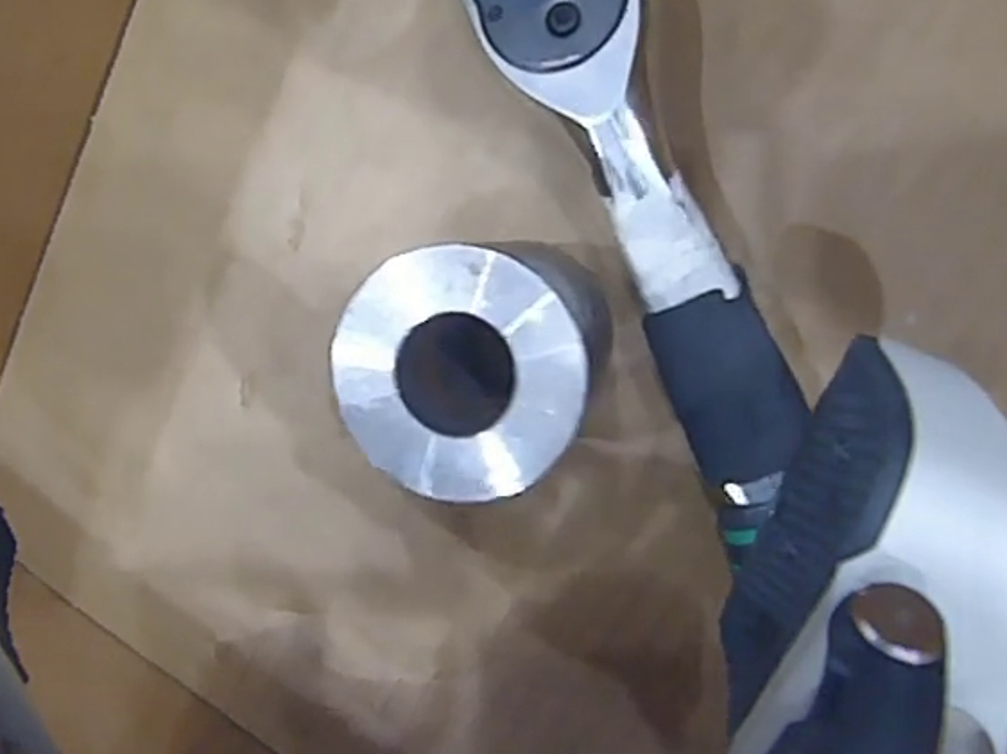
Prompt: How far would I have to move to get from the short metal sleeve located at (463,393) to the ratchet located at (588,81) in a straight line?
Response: 5.4 centimeters

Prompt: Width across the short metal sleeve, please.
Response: 4.0 centimeters

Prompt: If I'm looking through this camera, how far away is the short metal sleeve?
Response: 13.5 centimeters

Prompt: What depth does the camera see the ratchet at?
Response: 14.0 centimeters

